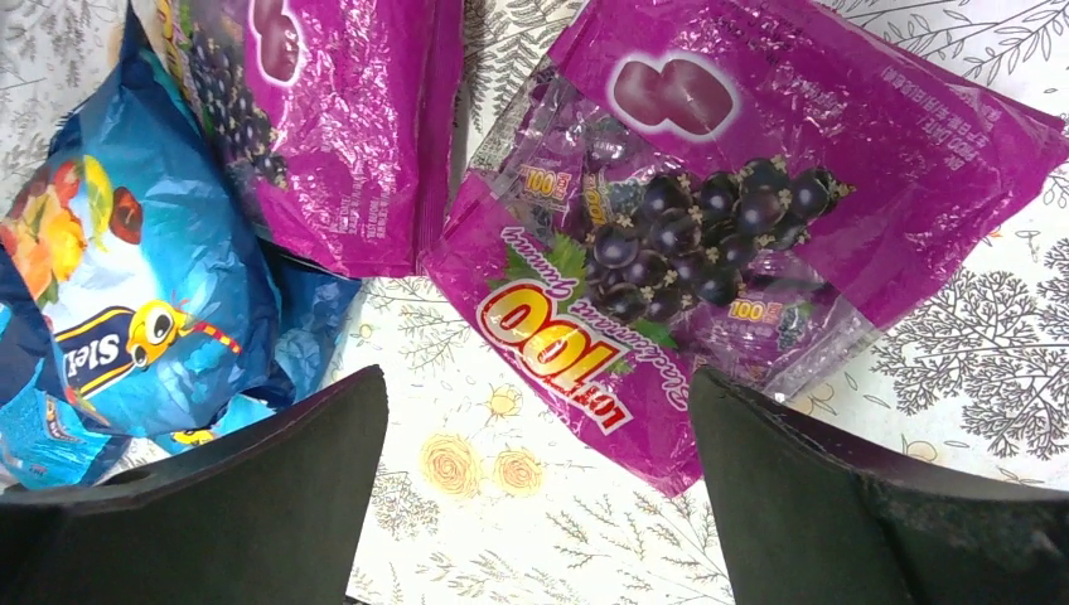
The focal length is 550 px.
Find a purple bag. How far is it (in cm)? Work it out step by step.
Pixel: (751, 185)
Edges: (525, 377), (875, 39)
Size in the image = √((875 − 525)² + (377 − 39)²) = 487 px
Real size ≈ 14.5 cm
Distance = focal length × real size ÷ size in the image = 550 × 14.5 ÷ 487 = 16.4 cm
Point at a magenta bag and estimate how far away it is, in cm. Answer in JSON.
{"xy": [320, 81], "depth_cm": 20.4}
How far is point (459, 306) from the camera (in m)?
0.202
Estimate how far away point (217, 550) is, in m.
0.071
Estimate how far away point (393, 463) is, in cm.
31.3
